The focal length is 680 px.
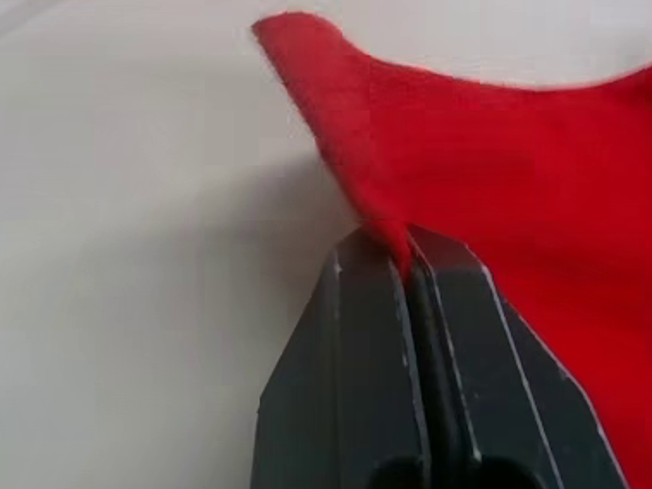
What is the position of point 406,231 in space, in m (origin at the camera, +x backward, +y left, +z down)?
(-0.081, -0.010, -0.002)

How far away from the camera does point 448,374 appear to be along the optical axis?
0.064 m

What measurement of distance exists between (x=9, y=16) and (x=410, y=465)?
0.363ft

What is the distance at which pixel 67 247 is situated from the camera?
10.3 cm

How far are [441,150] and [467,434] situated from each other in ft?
0.187

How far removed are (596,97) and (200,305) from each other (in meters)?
0.088

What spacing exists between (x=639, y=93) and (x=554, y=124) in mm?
26

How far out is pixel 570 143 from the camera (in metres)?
0.119

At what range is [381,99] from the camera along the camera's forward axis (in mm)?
110

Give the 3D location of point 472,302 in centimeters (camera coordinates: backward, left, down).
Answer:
(-6.9, -1.5, 0.6)

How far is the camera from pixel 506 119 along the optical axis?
11.6 cm

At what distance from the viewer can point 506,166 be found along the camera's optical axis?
110 mm

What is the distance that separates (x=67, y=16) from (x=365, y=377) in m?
0.098

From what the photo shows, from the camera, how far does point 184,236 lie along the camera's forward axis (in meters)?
0.105

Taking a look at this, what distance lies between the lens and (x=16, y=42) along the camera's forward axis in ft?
0.395

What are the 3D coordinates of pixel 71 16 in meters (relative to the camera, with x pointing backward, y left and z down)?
(-0.124, 0.048, -0.043)

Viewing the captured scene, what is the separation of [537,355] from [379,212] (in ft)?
0.089

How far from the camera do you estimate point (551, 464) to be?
57mm
